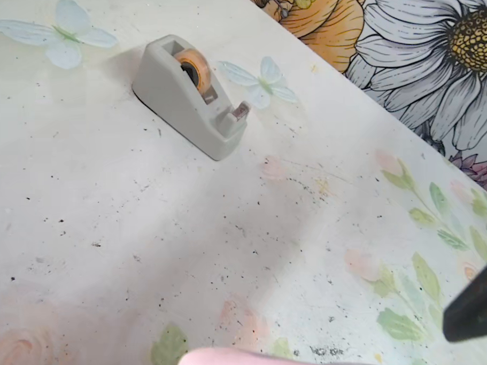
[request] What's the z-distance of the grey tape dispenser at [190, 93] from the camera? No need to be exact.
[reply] It's roughly 34cm from the lens.
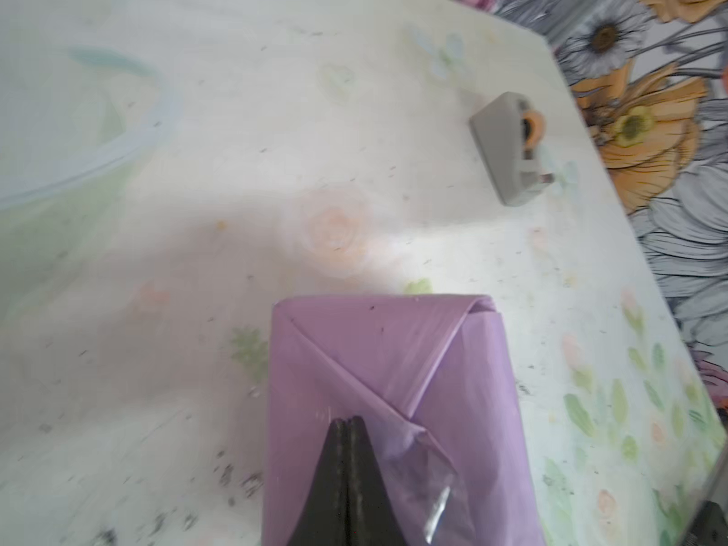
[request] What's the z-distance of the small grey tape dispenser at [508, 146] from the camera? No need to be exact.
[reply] It's roughly 36cm from the lens.
